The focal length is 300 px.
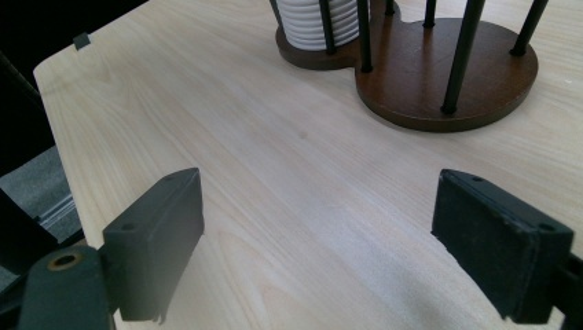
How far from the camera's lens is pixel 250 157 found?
20.1 cm

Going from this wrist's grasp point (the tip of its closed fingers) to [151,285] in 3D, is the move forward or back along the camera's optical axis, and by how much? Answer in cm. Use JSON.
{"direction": "back", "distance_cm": 4.6}

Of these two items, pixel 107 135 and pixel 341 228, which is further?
pixel 107 135

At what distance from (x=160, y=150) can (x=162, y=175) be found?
27 mm

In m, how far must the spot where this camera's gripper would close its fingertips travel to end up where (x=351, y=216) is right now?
0.055

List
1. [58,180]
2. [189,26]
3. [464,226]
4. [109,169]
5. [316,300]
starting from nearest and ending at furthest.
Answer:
1. [464,226]
2. [316,300]
3. [109,169]
4. [189,26]
5. [58,180]

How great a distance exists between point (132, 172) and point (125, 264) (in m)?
0.179

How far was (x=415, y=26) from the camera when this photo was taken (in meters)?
0.225

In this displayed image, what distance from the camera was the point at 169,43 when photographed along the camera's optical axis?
0.341 metres

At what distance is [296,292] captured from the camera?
0.141 m

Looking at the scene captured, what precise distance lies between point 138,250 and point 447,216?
3.43 inches

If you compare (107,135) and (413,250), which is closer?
(413,250)

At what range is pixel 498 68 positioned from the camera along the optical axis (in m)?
0.180

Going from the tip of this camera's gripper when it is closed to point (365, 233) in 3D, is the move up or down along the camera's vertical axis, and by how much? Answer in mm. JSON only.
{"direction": "down", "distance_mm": 28}

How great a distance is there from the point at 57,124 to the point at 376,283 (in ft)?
1.078

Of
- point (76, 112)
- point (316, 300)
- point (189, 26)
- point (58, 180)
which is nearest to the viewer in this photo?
point (316, 300)

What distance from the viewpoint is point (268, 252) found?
0.514ft

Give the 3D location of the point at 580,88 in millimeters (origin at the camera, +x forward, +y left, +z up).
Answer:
(170, -166, 43)

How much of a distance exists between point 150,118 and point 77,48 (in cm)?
25.2

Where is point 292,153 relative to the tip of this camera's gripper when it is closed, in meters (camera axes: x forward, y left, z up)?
(0.082, 0.008, 0.014)

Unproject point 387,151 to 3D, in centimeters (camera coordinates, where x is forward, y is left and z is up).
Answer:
(17.6, -5.7, 0.7)

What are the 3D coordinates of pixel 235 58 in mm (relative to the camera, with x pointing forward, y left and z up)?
(283, 52, 101)

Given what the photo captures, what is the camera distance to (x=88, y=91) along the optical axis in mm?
320

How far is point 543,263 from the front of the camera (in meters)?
0.064

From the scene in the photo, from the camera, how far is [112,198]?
0.211 meters

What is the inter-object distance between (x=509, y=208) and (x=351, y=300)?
8.3 cm

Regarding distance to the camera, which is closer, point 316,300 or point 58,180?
point 316,300
